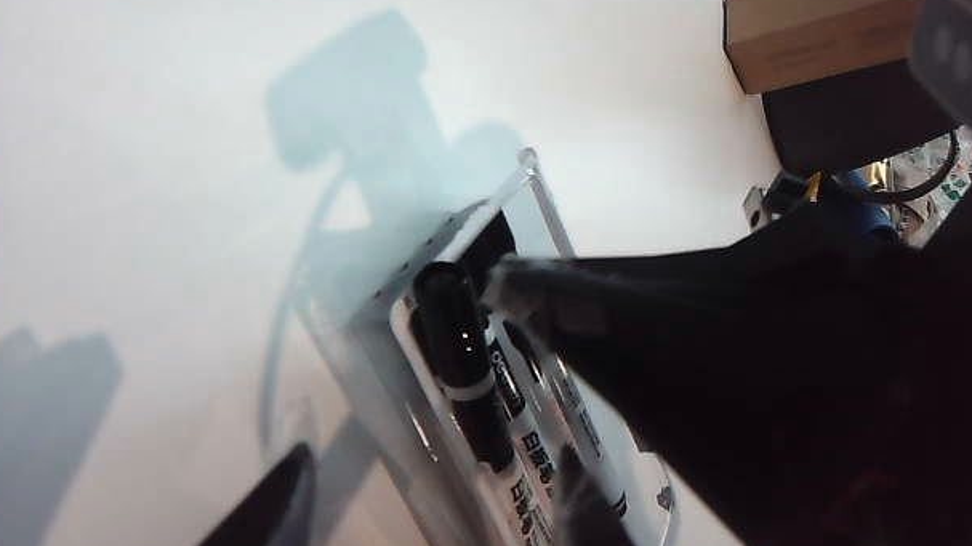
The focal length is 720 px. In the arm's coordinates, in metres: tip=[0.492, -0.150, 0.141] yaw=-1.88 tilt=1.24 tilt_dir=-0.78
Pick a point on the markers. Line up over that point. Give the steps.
Markers: at (466, 375)
Going straight down, the gripper lands at: (73, 502)
Error right in the picture ≈ 0.070 m
Error up in the picture ≈ 0.034 m
Picture right, in the arm's axes = (cos(yaw), sin(yaw)) = (cos(-1.88), sin(-1.88)) = (-0.304, -0.953)
Picture up, in the arm's axes = (-sin(yaw), cos(yaw)) = (0.953, -0.304)
Move = error right × picture right + error up × picture up = 0.070 × (-0.304, -0.953) + 0.034 × (0.953, -0.304) = (0.011, -0.077) m
Goal = tip + move = (0.492, -0.150) + (0.011, -0.077) = (0.503, -0.227) m
Distance to move = √(0.011² + (-0.077)²) = 0.078 m
Already lined up (within 0.02 m)? 0.078 ≥ 0.02, so no
